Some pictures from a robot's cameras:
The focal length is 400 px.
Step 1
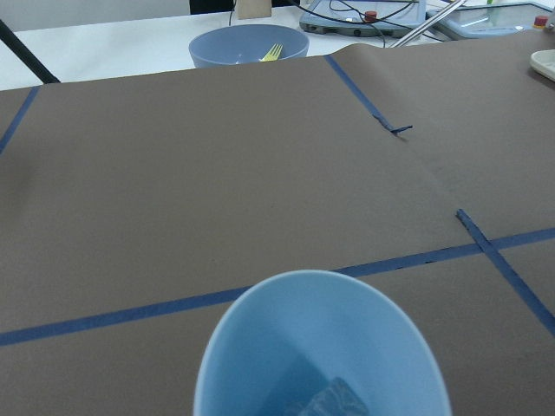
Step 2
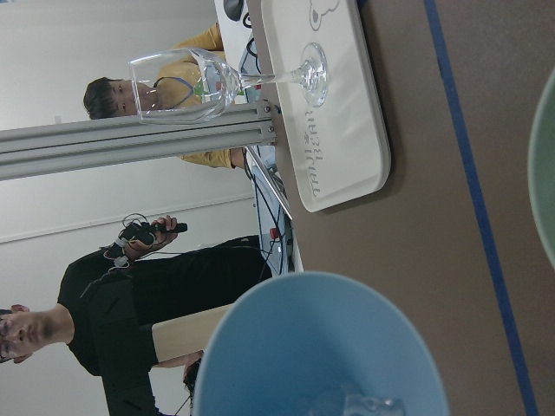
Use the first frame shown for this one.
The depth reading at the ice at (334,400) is 0.190 m.
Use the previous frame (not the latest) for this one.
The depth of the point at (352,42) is 0.912 m.
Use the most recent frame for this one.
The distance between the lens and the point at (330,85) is 0.419 m.
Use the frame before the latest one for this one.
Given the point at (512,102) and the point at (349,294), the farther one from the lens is the point at (512,102).
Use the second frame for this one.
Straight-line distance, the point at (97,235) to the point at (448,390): 2.202 m.
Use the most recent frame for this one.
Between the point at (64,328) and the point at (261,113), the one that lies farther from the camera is the point at (64,328).
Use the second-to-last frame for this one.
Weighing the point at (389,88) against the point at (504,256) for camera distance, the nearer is the point at (504,256).
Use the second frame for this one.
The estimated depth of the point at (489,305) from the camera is 0.266 m.
